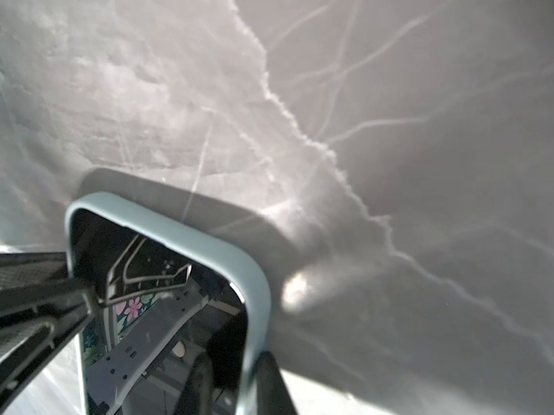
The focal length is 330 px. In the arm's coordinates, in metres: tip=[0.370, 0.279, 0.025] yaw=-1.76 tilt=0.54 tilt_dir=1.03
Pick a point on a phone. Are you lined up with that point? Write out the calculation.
Phone: pixel (182, 290)
Going straight down, the gripper lands at: (237, 354)
Offset right in the picture ≈ -0.021 m
Offset up in the picture ≈ 0.013 m
Picture right, in the arm's axes = (cos(yaw), sin(yaw)) = (cos(-1.76), sin(-1.76)) = (-0.188, -0.982)
Picture up, in the arm's axes = (-sin(yaw), cos(yaw)) = (0.982, -0.188)
Move = offset right × picture right + offset up × picture up = -0.021 × (-0.188, -0.982) + 0.013 × (0.982, -0.188) = (0.017, 0.018) m
New position = tip + move = (0.370, 0.279) + (0.017, 0.018) = (0.387, 0.297) m
Distance to move = √(0.017² + 0.018²) = 0.025 m
Lined up (within 0.02 m)? 0.025 ≥ 0.02, so no
